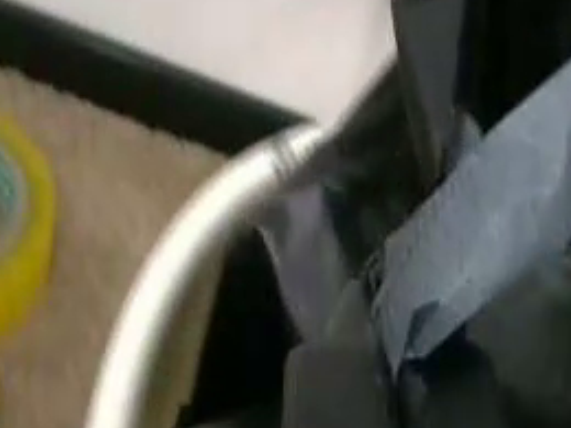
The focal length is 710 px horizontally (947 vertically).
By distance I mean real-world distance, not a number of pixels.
The vector from the spot at pixel (56, 358) to the spot at pixel (236, 145) has a length of 202 mm.
The vector from the spot at pixel (58, 102) to the spot at pixel (23, 288) has a length of 147 mm.
The spot at pixel (95, 297) lies at a distance from the spot at pixel (45, 246) of about 47 mm.
The picture puts the spot at pixel (45, 246) at a depth of 471 mm.
The camera sees the spot at pixel (56, 358) at a depth of 468 mm.
Of the spot at pixel (236, 145) and the spot at pixel (36, 282), the one sitting further away is the spot at pixel (236, 145).
Along the camera's viewing axis, the spot at pixel (23, 288) is 462 mm out.
